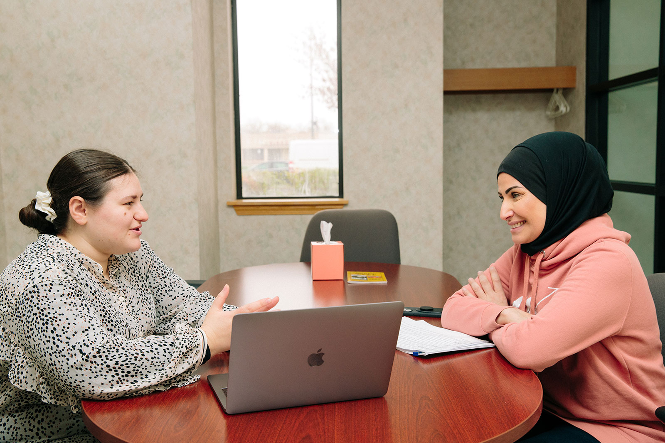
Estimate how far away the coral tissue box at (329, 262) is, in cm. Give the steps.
Opposite edges: (330, 241), (330, 279)
Actual size ≈ 16.1 cm
Size in the image = 279 - 241 = 38 px
Focal length ≈ 500 px
Depth = focal length × actual size / size in the image = 500 × 16.1 / 38 = 211.8 cm
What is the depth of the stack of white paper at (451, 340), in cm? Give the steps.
Opposite edges: (400, 324), (494, 345)
Actual size ≈ 25.3 cm
Size in the image = √((494 - 400)² + (345 - 324)²) = 96 px
Depth = focal length × actual size / size in the image = 500 × 25.3 / 96 = 131.8 cm
